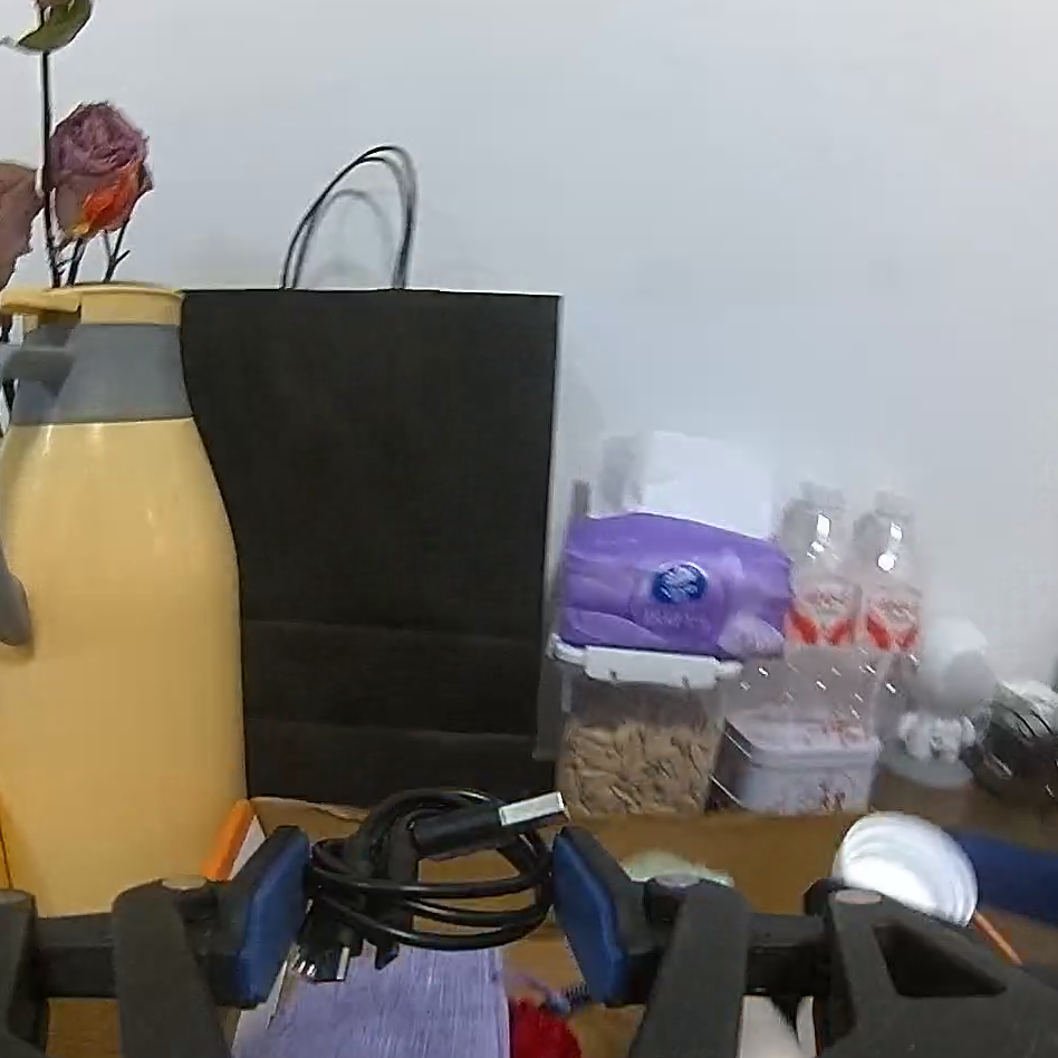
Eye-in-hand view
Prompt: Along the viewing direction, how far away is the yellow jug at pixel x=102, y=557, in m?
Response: It's 0.341m away.

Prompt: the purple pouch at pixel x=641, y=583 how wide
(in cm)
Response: About 8.1cm.

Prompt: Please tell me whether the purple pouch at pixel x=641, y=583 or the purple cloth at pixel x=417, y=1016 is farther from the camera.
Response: The purple pouch lies farther out.

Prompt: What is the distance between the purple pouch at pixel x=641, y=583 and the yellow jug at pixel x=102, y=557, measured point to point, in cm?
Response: 29.5cm

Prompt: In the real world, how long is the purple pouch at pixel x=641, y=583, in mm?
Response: 137mm end to end.

